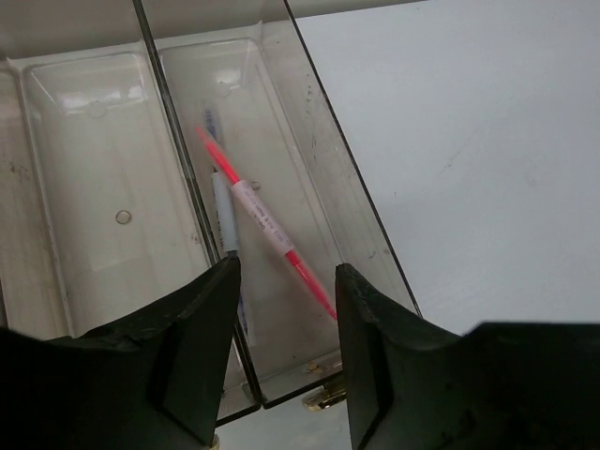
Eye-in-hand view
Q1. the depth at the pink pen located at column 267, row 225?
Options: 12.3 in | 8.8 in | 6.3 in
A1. 8.8 in

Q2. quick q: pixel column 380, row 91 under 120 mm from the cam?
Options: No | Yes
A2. No

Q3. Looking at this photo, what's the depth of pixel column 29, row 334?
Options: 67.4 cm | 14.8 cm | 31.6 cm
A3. 14.8 cm

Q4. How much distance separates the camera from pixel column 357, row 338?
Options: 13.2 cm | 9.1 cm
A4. 9.1 cm

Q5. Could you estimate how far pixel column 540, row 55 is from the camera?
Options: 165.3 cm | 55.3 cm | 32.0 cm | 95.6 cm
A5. 32.0 cm

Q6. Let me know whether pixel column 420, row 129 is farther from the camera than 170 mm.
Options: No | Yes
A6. Yes

